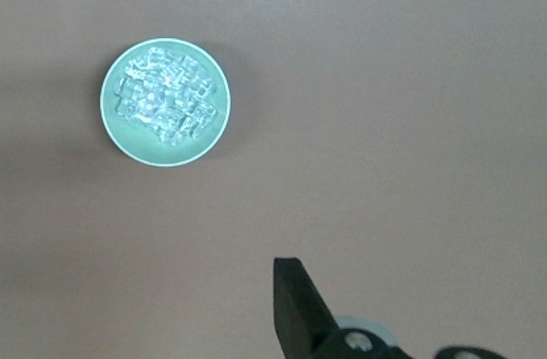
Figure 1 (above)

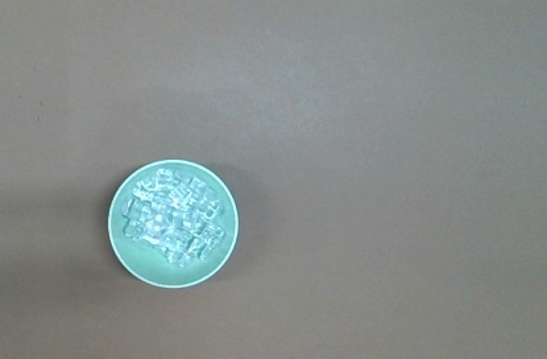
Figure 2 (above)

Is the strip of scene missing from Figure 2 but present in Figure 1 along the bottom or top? Bottom.
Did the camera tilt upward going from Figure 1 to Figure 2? Yes.
